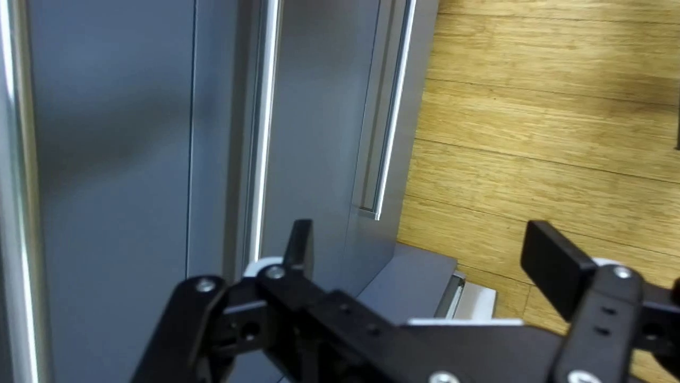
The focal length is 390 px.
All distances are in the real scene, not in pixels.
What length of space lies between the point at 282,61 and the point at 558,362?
0.320 meters

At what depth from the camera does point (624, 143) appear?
30.17 inches

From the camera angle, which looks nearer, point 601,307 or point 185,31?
point 601,307

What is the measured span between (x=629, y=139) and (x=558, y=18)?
27.4 cm

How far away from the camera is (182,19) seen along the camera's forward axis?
0.234 m

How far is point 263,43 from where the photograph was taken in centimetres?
26.5

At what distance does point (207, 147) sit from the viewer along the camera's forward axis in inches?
10.95

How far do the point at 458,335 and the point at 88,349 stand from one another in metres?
0.232

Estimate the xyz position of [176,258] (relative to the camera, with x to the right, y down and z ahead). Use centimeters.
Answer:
(-11.8, 4.6, 27.6)

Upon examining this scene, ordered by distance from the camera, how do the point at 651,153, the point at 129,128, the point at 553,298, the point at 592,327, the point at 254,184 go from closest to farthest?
the point at 592,327 → the point at 553,298 → the point at 129,128 → the point at 254,184 → the point at 651,153

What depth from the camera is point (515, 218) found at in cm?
88.0

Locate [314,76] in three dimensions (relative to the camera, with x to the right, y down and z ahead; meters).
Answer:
(-0.028, -0.118, 0.398)

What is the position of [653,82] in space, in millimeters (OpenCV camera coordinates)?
(580, -205, 728)

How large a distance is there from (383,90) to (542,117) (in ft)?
1.400

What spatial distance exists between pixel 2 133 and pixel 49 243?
0.244 feet

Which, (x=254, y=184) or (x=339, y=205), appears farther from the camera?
(x=339, y=205)

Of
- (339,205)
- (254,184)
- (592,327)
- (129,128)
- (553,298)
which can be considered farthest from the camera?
(339,205)

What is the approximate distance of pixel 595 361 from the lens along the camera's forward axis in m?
0.073

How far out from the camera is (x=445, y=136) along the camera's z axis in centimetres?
90.7

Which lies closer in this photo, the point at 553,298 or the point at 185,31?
the point at 553,298

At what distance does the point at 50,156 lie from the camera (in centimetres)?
18.7

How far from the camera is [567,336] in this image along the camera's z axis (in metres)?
0.082

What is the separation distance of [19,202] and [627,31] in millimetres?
927
